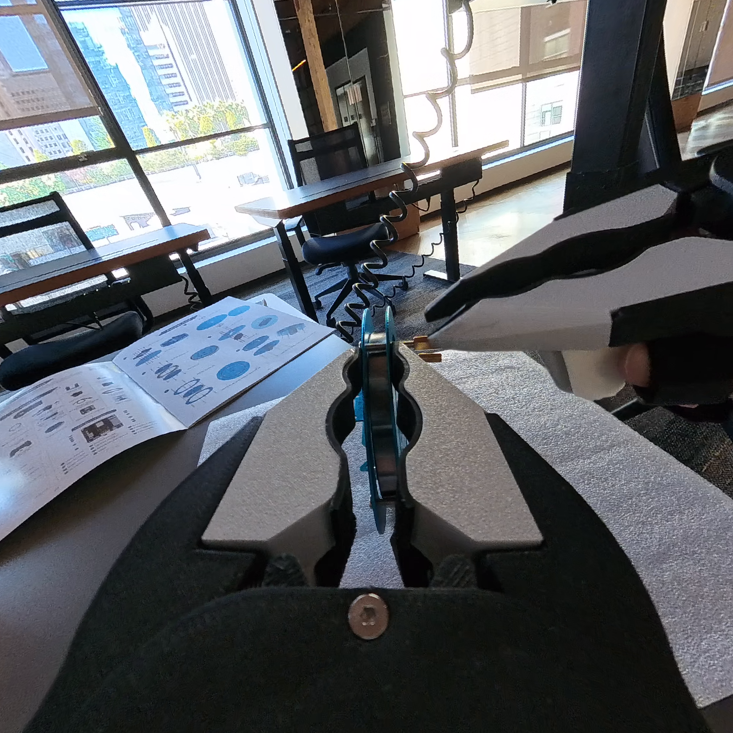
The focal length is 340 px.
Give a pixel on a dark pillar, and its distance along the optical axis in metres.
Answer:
(609, 108), 0.408 metres

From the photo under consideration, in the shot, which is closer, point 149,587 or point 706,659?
point 149,587

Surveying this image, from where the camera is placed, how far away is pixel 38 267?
4.551 ft

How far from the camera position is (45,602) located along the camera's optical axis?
0.21 metres

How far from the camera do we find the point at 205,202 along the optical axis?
3.14m

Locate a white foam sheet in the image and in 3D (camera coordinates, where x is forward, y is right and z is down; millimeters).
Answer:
(586, 479), at (192, 131, 67)

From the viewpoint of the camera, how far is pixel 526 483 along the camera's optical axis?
0.07 metres

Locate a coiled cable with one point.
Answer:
(383, 265)

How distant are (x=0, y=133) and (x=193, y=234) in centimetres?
242.3

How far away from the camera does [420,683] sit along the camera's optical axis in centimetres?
4.2

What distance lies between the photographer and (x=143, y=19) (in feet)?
8.41

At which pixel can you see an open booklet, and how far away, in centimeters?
[129,391], 41.5 centimeters

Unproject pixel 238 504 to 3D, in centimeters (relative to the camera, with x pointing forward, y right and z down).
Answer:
(7.1, -2.7, 2.9)

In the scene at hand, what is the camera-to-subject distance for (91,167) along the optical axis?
8.749 ft

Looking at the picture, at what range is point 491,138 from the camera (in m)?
4.33

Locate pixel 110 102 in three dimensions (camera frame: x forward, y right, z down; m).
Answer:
(2.614, -1.836, -1.895)

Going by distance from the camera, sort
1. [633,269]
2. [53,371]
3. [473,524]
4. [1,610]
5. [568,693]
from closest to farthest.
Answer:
1. [568,693]
2. [473,524]
3. [633,269]
4. [1,610]
5. [53,371]

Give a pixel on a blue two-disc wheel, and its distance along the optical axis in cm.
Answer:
(373,457), 13.7 cm

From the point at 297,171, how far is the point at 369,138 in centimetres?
127.9

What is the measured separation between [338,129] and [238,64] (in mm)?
1613

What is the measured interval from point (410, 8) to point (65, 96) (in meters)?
3.01

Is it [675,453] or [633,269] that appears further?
[675,453]
